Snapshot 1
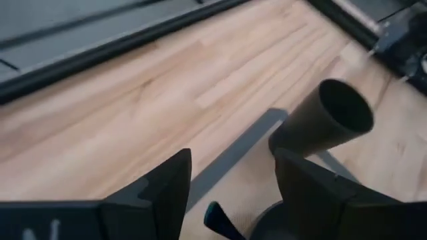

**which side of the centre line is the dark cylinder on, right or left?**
right

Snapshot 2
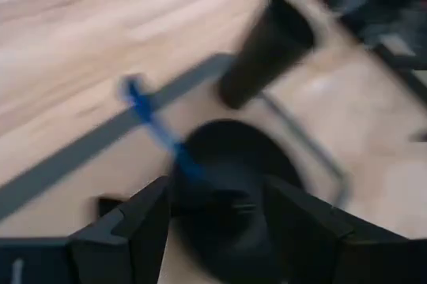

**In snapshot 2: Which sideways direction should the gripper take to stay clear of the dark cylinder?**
left

